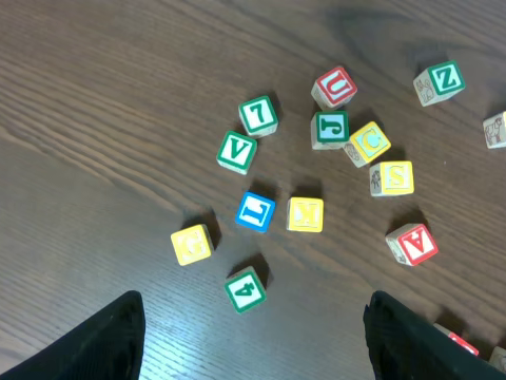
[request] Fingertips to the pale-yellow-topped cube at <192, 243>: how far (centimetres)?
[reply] About 22.2 cm
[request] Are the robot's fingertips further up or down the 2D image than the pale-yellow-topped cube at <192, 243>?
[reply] Down
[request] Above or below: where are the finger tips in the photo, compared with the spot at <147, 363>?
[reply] Above
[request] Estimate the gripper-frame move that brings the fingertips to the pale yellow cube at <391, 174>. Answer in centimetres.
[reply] Right by 12.9 cm, down by 5.4 cm, forward by 22.0 cm
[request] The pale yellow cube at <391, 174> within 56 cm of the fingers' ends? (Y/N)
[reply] Y
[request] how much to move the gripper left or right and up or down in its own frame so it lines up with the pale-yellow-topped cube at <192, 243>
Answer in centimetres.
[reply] Left by 5.4 cm, down by 10.7 cm
